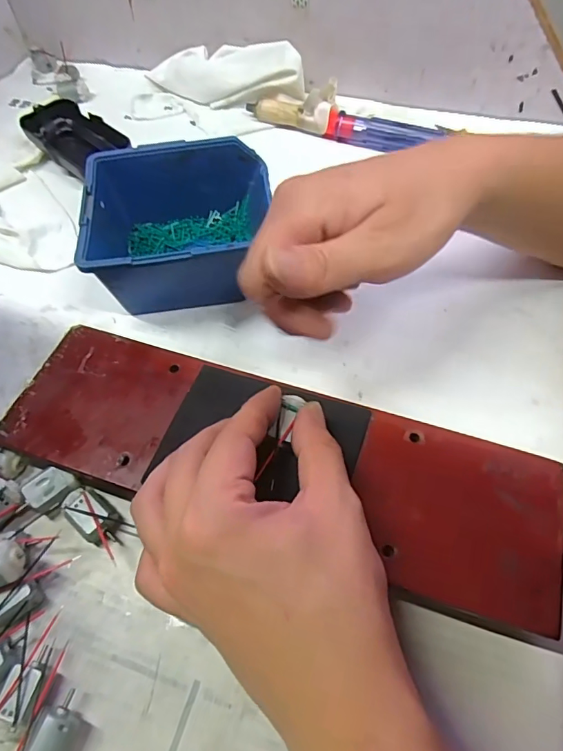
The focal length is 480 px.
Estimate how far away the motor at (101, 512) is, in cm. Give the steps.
Opposite edges: (71, 492), (114, 534)
Real size ≈ 3.2 cm
Size in pixels = √((114 − 71)² + (534 − 492)²) = 60 px
Depth = focal length × real size ÷ size in pixels = 480 × 3.2 ÷ 60 = 25.6 cm
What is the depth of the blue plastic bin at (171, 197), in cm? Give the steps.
Opposite edges: (80, 209), (268, 208)
Real size ≈ 13.0 cm
Size in pixels = √((268 − 80)² + (209 − 208)²) = 188 px
Depth = focal length × real size ÷ size in pixels = 480 × 13.0 ÷ 188 = 33.2 cm
